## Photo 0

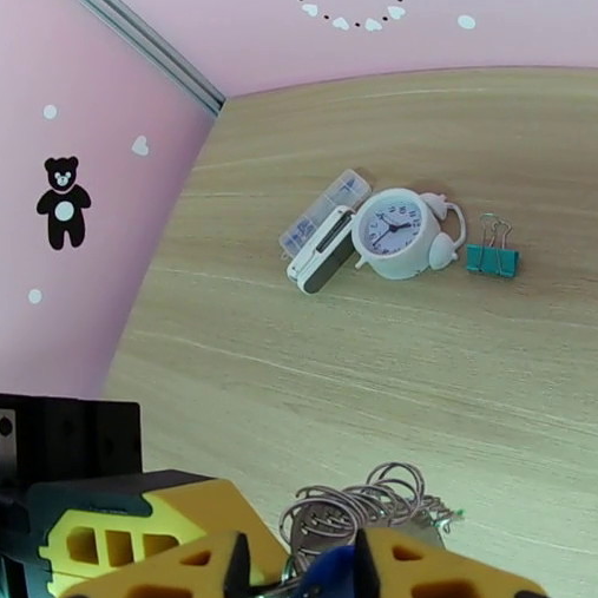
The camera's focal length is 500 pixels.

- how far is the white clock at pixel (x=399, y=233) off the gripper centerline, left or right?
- right 10.3 centimetres
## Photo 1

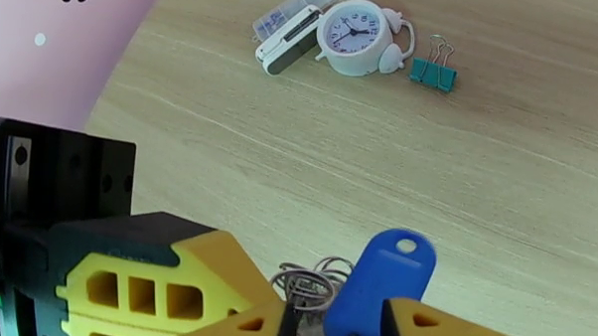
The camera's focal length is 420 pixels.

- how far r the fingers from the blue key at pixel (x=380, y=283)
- 1.9 centimetres
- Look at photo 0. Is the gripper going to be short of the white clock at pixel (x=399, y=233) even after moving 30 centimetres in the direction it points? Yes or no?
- yes
